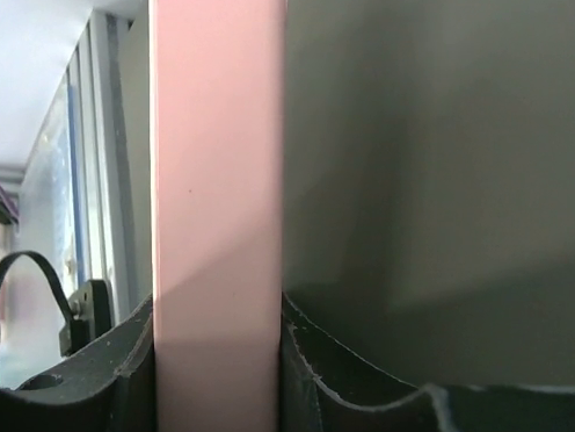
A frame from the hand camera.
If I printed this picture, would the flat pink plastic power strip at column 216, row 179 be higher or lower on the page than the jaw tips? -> higher
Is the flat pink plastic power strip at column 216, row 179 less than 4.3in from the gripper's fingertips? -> yes
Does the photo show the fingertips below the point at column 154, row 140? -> yes
